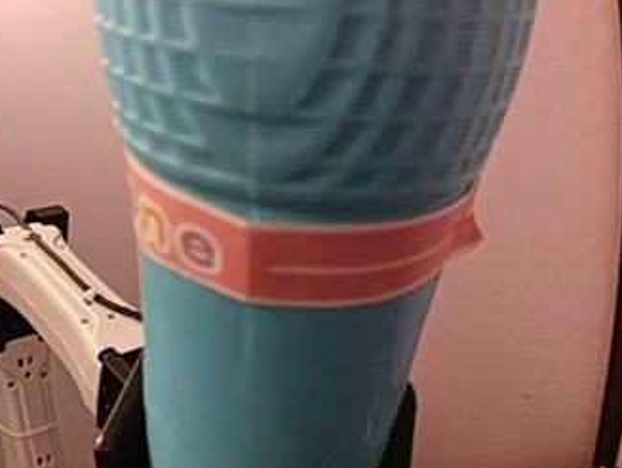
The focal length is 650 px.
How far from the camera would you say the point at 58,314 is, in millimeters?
419 mm

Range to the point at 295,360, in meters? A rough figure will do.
0.09 m

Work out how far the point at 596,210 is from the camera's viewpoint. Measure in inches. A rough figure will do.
33 in

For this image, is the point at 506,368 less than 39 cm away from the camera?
no

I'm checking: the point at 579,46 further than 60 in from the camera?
no

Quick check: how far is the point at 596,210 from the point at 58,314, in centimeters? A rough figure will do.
71 cm

